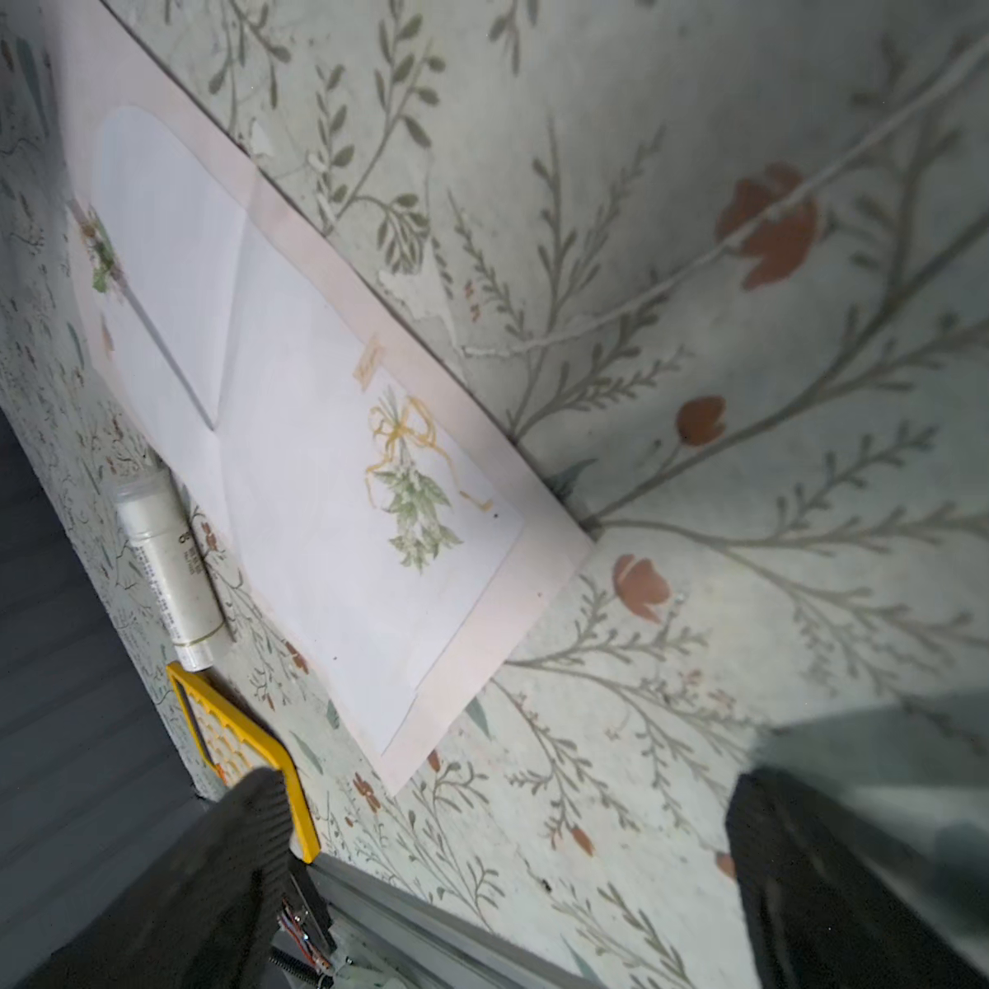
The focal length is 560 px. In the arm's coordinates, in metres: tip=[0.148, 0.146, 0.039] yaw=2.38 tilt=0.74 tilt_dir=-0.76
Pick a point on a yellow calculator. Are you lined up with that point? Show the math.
Yellow calculator: at (236, 736)
Spot straight below the gripper: (605, 688)
Error right in the picture: about -0.229 m
Error up in the picture: about -0.182 m
Picture right, in the arm's axes = (cos(yaw), sin(yaw)) = (cos(2.38), sin(2.38)) = (-0.724, 0.690)
Picture up, in the arm's axes = (-sin(yaw), cos(yaw)) = (-0.690, -0.724)
Move = error right * picture right + error up * picture up = -0.229 * (-0.724, 0.690) + (-0.182) * (-0.690, -0.724) = (0.291, -0.026) m
New position = tip + move = (0.148, 0.146) + (0.291, -0.026) = (0.439, 0.120) m
Length of the move = sqrt(0.291^2 + (-0.026)^2) = 0.292 m
Lined up (within 0.02 m)? 0.292 >= 0.02, so no
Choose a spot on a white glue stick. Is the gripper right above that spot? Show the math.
White glue stick: at (173, 566)
Spot straight below the gripper: (605, 688)
Error right in the picture: about -0.236 m
Error up in the picture: about -0.071 m (measured in the arm's xy plane; from this camera angle, the point appears above the landing spot)
Picture right, in the arm's axes = (cos(yaw), sin(yaw)) = (cos(2.38), sin(2.38)) = (-0.724, 0.690)
Picture up, in the arm's axes = (-sin(yaw), cos(yaw)) = (-0.690, -0.724)
Move = error right * picture right + error up * picture up = -0.236 * (-0.724, 0.690) + (-0.071) * (-0.690, -0.724) = (0.220, -0.111) m
New position = tip + move = (0.148, 0.146) + (0.220, -0.111) = (0.368, 0.035) m
Length of the move = sqrt(0.220^2 + (-0.111)^2) = 0.246 m
Lined up (within 0.02 m)? 0.246 >= 0.02, so no
